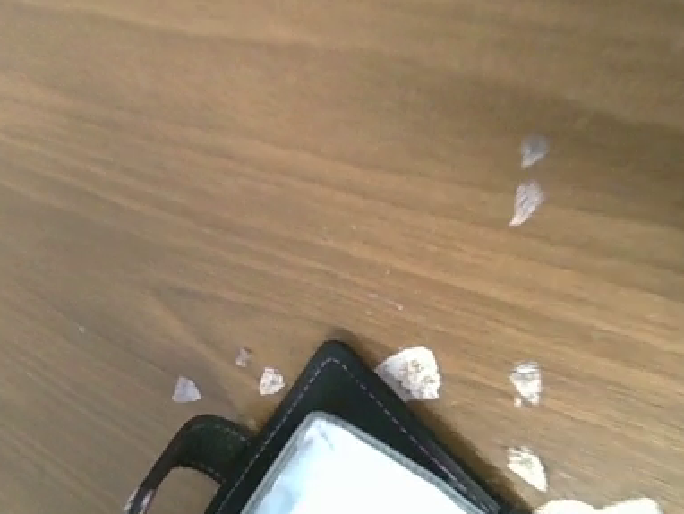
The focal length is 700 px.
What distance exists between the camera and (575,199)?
152mm

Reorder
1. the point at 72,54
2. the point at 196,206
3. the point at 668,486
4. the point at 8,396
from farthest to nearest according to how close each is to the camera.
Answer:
1. the point at 8,396
2. the point at 72,54
3. the point at 196,206
4. the point at 668,486

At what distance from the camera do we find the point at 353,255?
0.588 feet

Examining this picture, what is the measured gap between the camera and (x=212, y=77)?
0.201 meters

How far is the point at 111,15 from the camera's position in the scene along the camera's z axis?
0.726 ft

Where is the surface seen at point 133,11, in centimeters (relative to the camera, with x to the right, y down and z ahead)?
(-6.4, -7.5, 21.6)

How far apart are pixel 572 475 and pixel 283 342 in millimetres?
80

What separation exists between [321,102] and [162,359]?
9.4 centimetres

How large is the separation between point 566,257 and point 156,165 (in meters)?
0.124

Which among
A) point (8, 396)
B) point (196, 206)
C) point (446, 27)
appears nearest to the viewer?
point (446, 27)

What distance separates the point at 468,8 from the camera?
0.162m

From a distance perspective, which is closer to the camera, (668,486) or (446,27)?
(668,486)

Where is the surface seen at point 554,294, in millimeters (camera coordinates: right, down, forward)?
(45, 8, 154)

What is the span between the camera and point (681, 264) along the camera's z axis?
0.142m

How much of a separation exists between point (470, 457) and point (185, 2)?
148 millimetres

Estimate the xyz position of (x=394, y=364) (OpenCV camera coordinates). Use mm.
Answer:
(13, 27, 175)

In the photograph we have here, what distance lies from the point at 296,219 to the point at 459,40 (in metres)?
0.059

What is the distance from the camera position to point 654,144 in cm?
14.4

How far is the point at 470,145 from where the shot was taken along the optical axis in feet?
0.535

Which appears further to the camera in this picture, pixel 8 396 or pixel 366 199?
pixel 8 396

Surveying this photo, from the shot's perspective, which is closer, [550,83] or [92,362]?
[550,83]

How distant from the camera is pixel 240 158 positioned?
197 mm

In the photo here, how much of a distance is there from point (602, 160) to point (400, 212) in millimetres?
46
